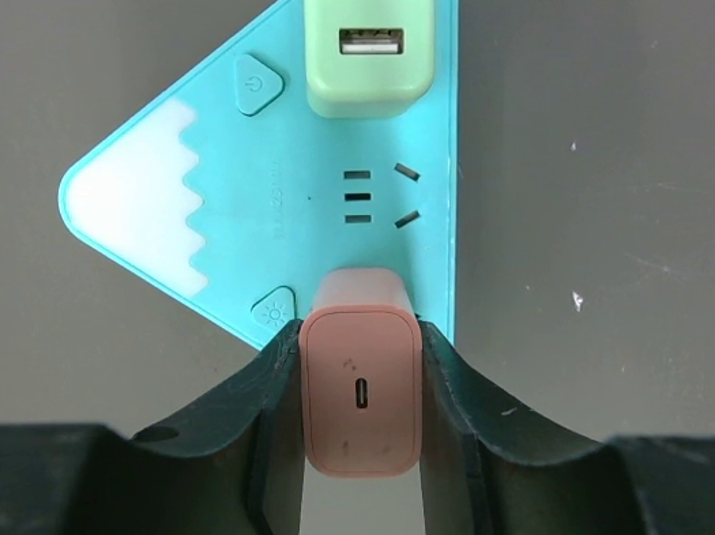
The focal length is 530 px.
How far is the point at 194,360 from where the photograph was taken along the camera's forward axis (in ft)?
0.659

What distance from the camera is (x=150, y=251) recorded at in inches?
5.91

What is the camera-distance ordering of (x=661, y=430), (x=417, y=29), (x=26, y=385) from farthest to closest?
1. (x=26, y=385)
2. (x=661, y=430)
3. (x=417, y=29)

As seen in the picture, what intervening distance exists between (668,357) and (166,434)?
0.506 ft

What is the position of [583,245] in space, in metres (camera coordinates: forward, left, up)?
(0.163, -0.069, 0.007)

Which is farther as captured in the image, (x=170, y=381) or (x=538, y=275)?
(x=170, y=381)

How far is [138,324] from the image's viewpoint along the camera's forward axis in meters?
0.203

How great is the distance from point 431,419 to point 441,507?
0.016 m

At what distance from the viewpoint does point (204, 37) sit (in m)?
0.172

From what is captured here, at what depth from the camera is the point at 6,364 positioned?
0.724 ft

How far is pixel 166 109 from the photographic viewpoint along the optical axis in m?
0.140

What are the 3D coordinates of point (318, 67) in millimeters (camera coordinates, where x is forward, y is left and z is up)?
(101, 8, 38)

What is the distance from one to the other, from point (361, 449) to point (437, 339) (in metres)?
0.031

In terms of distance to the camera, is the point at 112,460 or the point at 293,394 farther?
the point at 293,394

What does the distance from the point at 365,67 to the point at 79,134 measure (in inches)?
5.30

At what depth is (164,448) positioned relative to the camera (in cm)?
6.5

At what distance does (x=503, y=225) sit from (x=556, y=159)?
0.025 metres

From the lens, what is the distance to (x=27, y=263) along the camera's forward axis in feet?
0.679

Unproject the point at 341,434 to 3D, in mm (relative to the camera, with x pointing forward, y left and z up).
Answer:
(118, 4, -37)

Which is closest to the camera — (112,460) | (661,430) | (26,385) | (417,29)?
(112,460)

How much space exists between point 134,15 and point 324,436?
150 mm

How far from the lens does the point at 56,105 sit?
0.619 feet

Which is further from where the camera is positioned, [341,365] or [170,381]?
[170,381]
